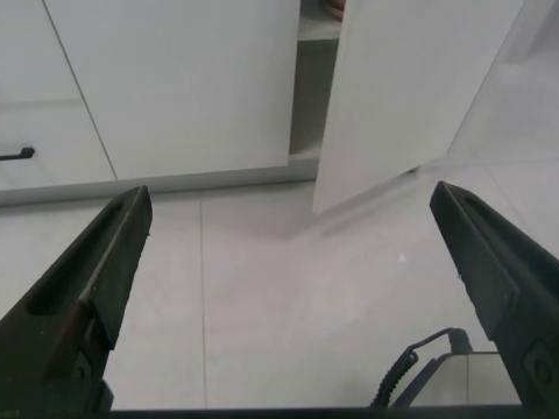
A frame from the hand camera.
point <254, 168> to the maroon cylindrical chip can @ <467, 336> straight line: not in view
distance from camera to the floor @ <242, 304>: 78.3 cm
